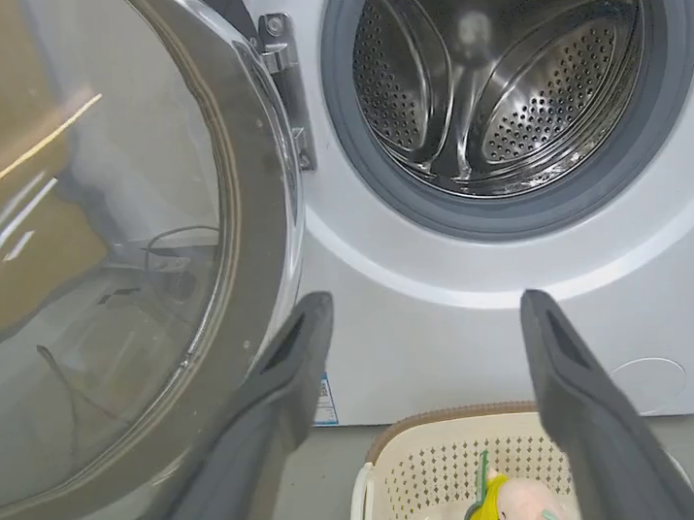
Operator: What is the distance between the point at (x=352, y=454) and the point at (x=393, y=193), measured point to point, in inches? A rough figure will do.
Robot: Straight line: 15 in.
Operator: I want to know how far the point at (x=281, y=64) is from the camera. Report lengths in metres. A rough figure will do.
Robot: Roughly 0.43 m from the viewpoint.
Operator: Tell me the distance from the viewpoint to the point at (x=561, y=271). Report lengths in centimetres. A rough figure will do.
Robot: About 50 cm.
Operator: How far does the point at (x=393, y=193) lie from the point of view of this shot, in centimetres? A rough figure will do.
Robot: Looks like 49 cm.
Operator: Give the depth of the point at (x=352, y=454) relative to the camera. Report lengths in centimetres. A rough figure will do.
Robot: 66 cm, roughly.
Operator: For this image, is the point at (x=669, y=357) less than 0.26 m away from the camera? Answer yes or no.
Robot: no
